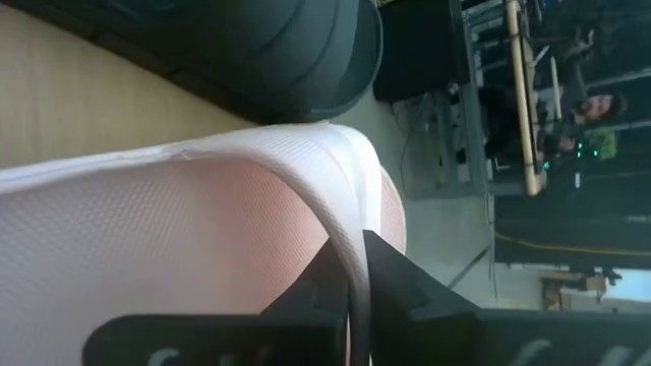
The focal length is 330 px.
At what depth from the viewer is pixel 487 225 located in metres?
4.112

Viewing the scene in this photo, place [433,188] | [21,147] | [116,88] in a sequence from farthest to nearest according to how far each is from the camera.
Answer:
[433,188] → [116,88] → [21,147]

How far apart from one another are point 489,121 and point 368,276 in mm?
2665

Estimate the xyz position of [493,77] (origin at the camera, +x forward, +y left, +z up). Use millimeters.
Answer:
(2411, -1255, 788)

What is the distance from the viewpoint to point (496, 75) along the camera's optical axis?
7.854 ft

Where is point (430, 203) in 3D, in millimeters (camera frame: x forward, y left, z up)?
(2778, -905, -161)

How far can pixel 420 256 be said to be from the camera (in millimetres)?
2543

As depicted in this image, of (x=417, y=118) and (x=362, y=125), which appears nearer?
(x=362, y=125)

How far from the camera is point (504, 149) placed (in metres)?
2.310

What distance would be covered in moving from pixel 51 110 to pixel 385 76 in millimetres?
2210

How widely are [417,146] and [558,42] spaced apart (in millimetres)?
1175

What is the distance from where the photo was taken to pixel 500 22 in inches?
88.83

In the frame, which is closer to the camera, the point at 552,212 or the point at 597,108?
the point at 597,108

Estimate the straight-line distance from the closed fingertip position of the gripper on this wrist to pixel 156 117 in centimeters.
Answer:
21.1

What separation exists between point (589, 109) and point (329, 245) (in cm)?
298.0

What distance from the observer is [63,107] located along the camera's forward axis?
20.7cm

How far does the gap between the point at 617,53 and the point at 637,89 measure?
1.016ft

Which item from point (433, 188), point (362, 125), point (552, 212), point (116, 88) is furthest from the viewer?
point (552, 212)

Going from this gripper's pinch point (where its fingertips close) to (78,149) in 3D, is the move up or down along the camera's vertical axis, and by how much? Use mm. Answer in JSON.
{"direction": "up", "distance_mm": 41}

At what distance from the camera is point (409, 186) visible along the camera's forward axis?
247.9 cm

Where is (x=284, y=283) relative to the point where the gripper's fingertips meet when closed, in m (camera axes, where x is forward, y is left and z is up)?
(0.050, 0.029, -0.029)

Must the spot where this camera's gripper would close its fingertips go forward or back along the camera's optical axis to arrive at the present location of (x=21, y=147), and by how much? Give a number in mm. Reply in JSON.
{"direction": "forward", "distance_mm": 81}

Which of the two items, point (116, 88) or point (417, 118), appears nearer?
point (116, 88)

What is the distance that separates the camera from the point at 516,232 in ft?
11.889

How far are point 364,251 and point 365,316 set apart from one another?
0.053ft

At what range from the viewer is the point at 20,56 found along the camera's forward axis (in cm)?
19.4

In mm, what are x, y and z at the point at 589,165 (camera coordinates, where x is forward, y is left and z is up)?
(2747, -2241, 165)
